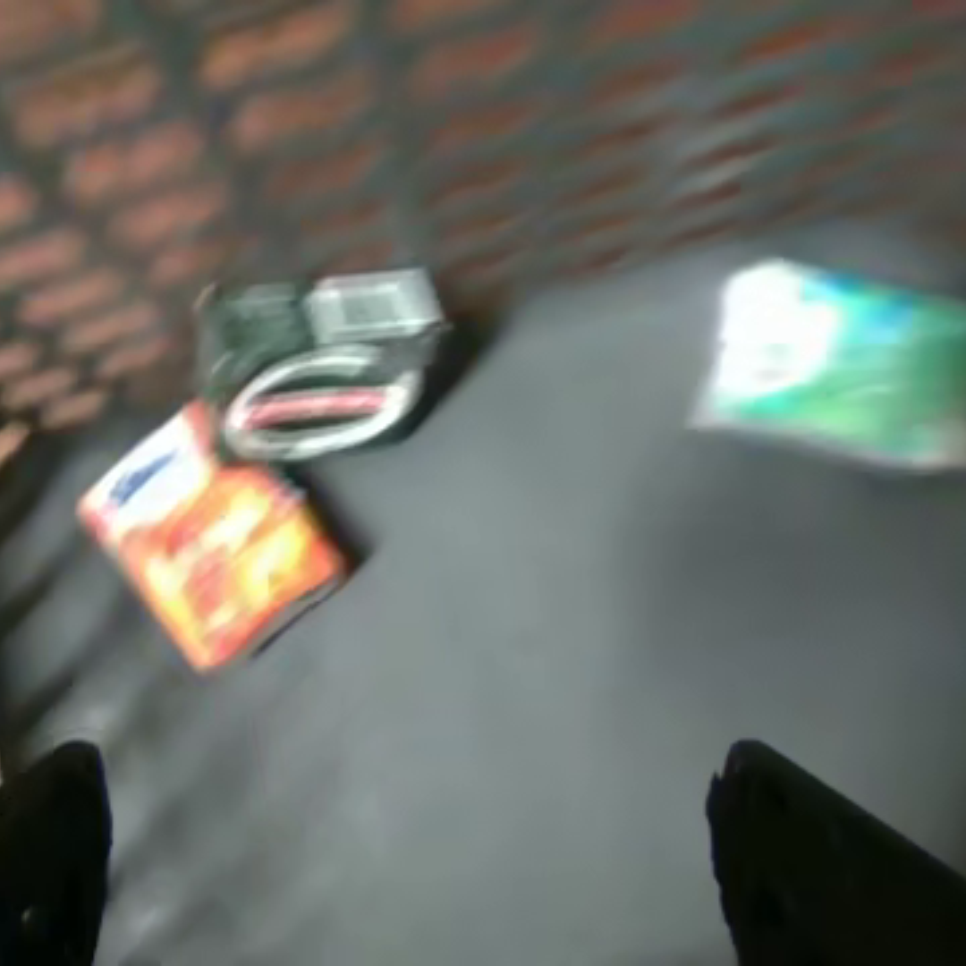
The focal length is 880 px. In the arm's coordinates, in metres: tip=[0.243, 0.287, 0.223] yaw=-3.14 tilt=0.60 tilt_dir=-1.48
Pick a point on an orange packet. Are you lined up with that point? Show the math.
Orange packet: at (216, 538)
Going straight down, the gripper lands at: (434, 669)
Gap right in the picture ≈ -0.069 m
Gap up in the picture ≈ 0.042 m
Picture right, in the arm's axes = (cos(yaw), sin(yaw)) = (cos(-3.14), sin(-3.14)) = (-1.000, -0.002)
Picture up, in the arm's axes = (-sin(yaw), cos(yaw)) = (0.002, -1.000)
Move = gap right × picture right + gap up × picture up = -0.069 × (-1.000, -0.002) + 0.042 × (0.002, -1.000) = (0.069, -0.042) m
New position = tip + move = (0.243, 0.287) + (0.069, -0.042) = (0.312, 0.245) m
Distance to move = √(0.069² + (-0.042)²) = 0.081 m
Lined up (within 0.02 m)? 0.081 ≥ 0.02, so no
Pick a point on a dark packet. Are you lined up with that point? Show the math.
Dark packet: at (323, 377)
Going straight down, the gripper lands at: (434, 669)
Gap right in the picture ≈ -0.033 m
Gap up in the picture ≈ 0.088 m
Picture right, in the arm's axes = (cos(yaw), sin(yaw)) = (cos(-3.14), sin(-3.14)) = (-1.000, -0.002)
Picture up, in the arm's axes = (-sin(yaw), cos(yaw)) = (0.002, -1.000)
Move = gap right × picture right + gap up × picture up = -0.033 × (-1.000, -0.002) + 0.088 × (0.002, -1.000) = (0.033, -0.088) m
New position = tip + move = (0.243, 0.287) + (0.033, -0.088) = (0.276, 0.199) m
Distance to move = √(0.033² + (-0.088)²) = 0.094 m
Lined up (within 0.02 m)? 0.094 ≥ 0.02, so no
